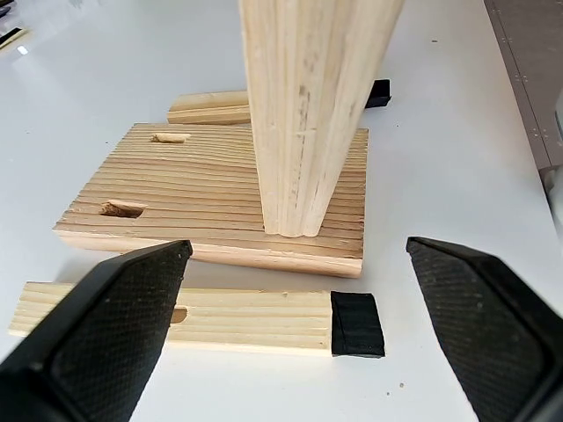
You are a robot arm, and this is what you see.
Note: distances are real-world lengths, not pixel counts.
How long would a straight line from the spot at <360, 90> to the spot at <147, 241> be?

Roughly 174 millimeters.

How long would a straight line from the spot at <38, 129> to the spot at <304, 153> be?

Roughly 407 millimeters.

How long would a straight line from the spot at <5, 289> to the spot at <303, 33> be?

Roughly 282 millimeters.

Estimate the distance between the camera and the spot at <5, 289>.

Maybe 206 millimeters.

